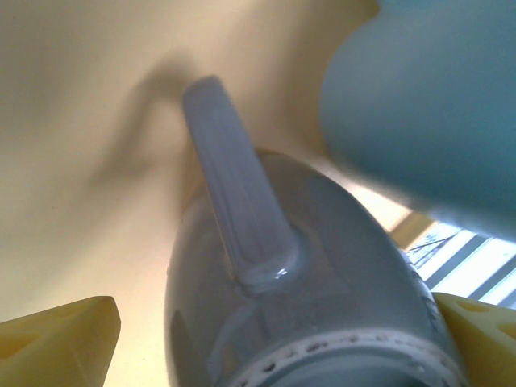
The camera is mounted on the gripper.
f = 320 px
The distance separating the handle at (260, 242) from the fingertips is 3.7 cm.
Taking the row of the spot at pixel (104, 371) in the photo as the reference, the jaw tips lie above it.
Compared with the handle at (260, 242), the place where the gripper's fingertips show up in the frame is lower.
